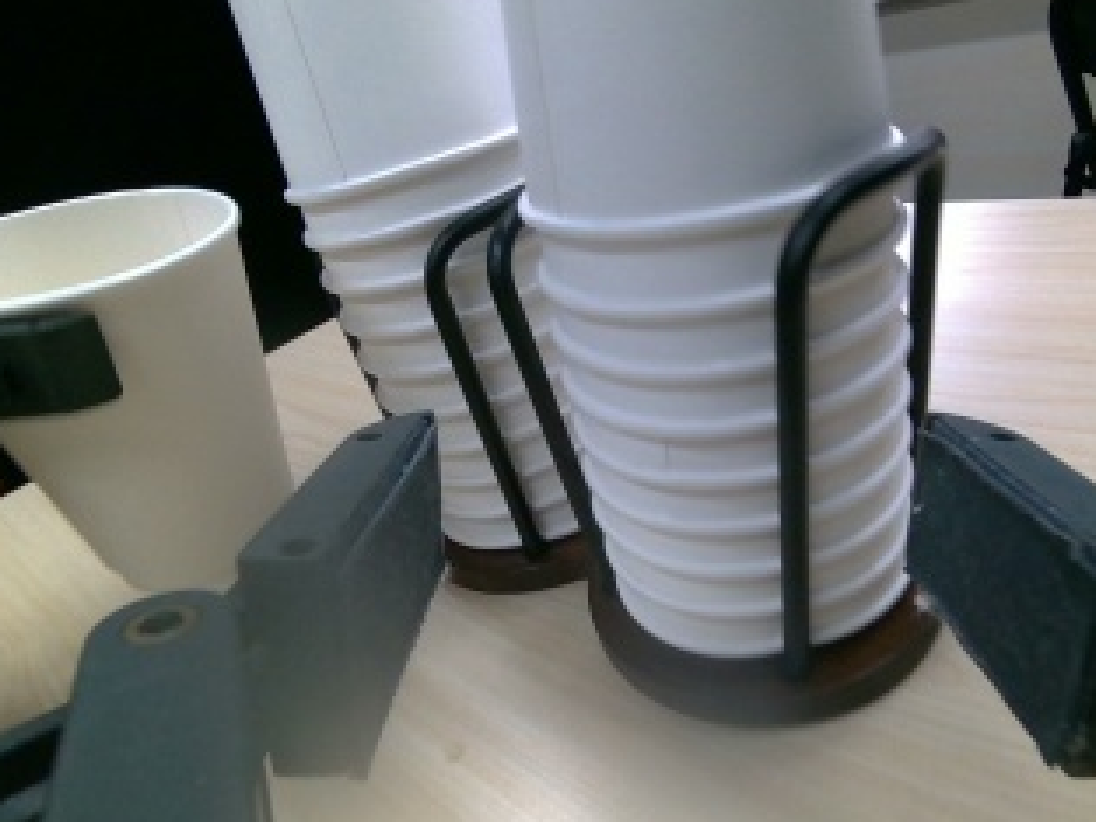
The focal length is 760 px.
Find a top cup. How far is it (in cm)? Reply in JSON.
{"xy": [702, 99], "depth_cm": 13.4}
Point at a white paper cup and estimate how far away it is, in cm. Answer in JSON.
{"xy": [162, 463], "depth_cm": 20.8}
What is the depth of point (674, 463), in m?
0.17
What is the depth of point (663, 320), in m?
0.15
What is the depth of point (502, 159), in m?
0.21
